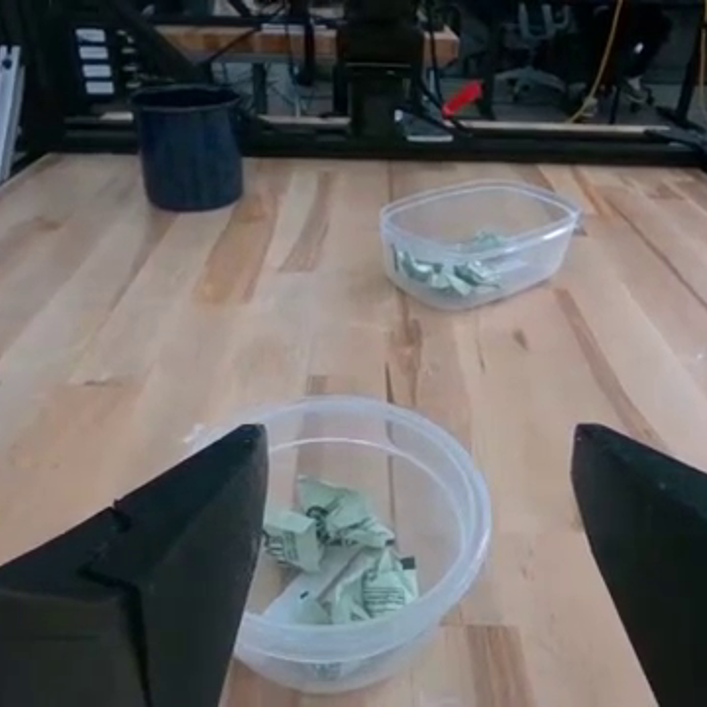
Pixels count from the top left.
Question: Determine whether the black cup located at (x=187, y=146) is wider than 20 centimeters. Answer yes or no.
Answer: no

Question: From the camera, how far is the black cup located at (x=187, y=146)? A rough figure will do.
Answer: Its depth is about 21 inches.

